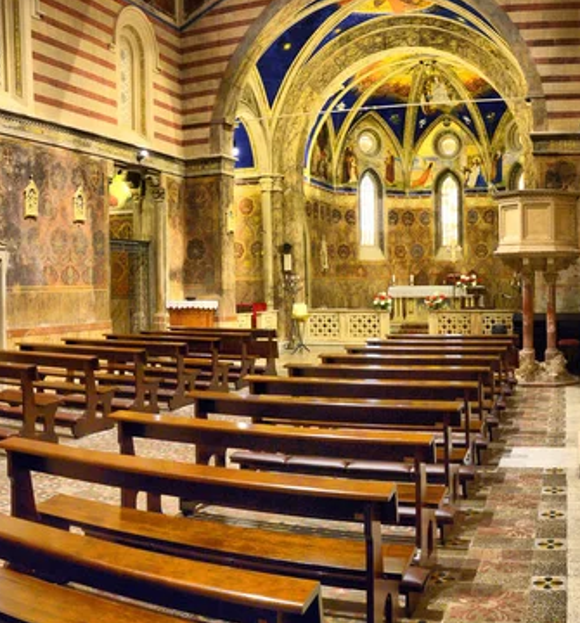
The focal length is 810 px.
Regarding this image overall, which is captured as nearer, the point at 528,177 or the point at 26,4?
the point at 26,4

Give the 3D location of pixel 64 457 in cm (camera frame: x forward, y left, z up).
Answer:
(405, 114, -74)

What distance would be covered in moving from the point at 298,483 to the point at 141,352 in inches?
248

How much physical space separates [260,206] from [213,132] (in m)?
5.25

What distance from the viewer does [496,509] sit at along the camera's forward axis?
6330mm

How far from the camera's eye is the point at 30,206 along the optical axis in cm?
1393

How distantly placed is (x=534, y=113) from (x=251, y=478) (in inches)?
592

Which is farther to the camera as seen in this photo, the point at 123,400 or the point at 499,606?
the point at 123,400

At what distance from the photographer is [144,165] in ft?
58.0

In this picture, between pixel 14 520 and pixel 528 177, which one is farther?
pixel 528 177

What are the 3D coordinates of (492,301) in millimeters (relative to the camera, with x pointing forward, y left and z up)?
(31234, -7574, 368)

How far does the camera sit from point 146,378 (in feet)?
35.8

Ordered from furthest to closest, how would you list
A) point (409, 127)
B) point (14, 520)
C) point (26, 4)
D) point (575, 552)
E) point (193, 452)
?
point (409, 127) > point (26, 4) > point (193, 452) > point (575, 552) > point (14, 520)

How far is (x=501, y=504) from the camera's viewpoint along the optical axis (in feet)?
21.2

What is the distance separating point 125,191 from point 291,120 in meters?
6.06

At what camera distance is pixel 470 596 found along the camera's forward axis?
4.59 meters

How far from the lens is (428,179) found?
32.3 m

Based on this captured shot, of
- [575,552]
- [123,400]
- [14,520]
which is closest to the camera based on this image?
[14,520]

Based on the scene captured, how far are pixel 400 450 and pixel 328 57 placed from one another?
2126 cm

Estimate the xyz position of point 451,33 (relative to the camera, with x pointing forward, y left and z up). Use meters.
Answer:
(24.42, -4.77, 8.27)

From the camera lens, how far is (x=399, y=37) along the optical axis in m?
24.7

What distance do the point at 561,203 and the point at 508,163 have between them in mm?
18325

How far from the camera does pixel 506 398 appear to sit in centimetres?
1192
